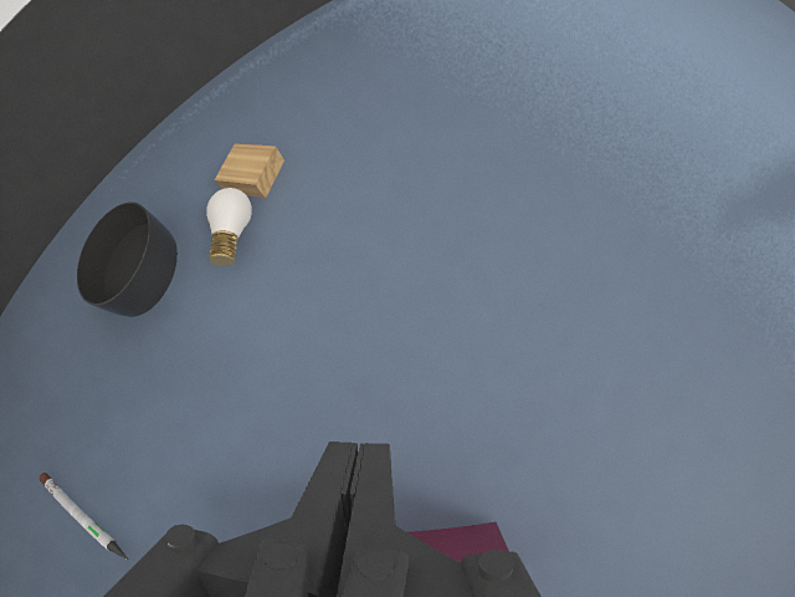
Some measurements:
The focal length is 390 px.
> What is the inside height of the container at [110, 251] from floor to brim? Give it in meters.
0.028 meters.
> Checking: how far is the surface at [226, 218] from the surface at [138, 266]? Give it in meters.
0.066 meters.
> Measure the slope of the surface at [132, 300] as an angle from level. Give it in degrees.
88°.
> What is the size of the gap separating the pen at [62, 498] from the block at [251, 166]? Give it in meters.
0.264 meters.
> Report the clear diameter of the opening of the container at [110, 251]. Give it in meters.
0.075 meters.
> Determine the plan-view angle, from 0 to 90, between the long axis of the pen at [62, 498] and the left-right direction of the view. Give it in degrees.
18°.
